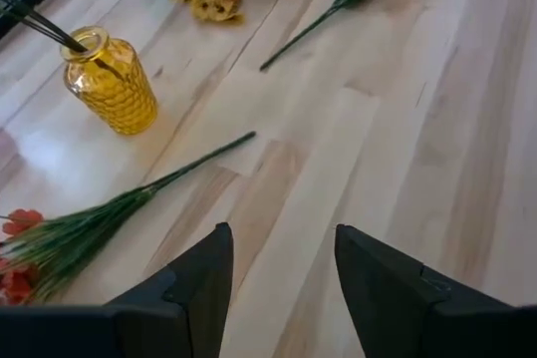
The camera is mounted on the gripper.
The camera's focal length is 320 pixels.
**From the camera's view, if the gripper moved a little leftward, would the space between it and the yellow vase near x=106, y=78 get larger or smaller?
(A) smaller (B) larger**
A

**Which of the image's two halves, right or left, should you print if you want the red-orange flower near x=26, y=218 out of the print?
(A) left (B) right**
B

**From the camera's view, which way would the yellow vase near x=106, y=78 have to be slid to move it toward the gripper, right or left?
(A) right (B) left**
A

